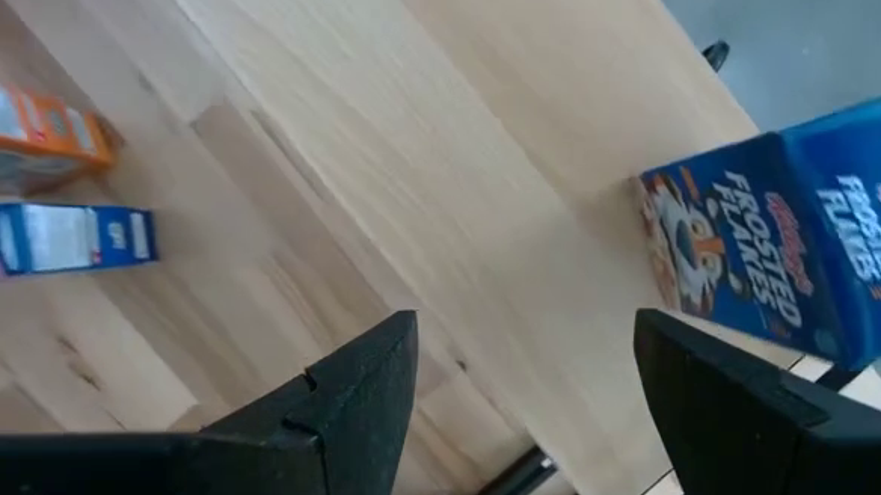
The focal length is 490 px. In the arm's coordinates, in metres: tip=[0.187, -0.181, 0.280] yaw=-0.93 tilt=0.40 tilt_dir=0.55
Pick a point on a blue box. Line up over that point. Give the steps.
Blue box: at (786, 254)
Spot straight below the gripper: (495, 291)
Offset right in the picture ≈ 0.085 m
Offset up in the picture ≈ 0.017 m
Picture right, in the arm's axes = (cos(yaw), sin(yaw)) = (cos(-0.93), sin(-0.93)) = (0.598, -0.802)
Picture up, in the arm's axes = (-sin(yaw), cos(yaw)) = (0.802, 0.598)
Move = offset right * picture right + offset up * picture up = 0.085 * (0.598, -0.802) + 0.017 * (0.802, 0.598) = (0.064, -0.058) m
Goal = tip + move = (0.187, -0.181) + (0.064, -0.058) = (0.251, -0.239) m
Distance to move = sqrt(0.064^2 + (-0.058)^2) = 0.086 m
Already lined up (within 0.02 m)? 0.086 >= 0.02, so no
